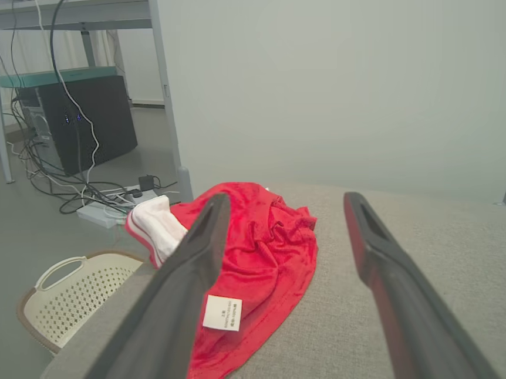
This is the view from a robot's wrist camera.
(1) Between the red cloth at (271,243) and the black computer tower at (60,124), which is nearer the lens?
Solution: the red cloth
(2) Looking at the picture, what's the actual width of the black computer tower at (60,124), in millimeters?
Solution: 527 mm
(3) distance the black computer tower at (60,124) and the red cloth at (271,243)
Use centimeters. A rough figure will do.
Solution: 158 cm
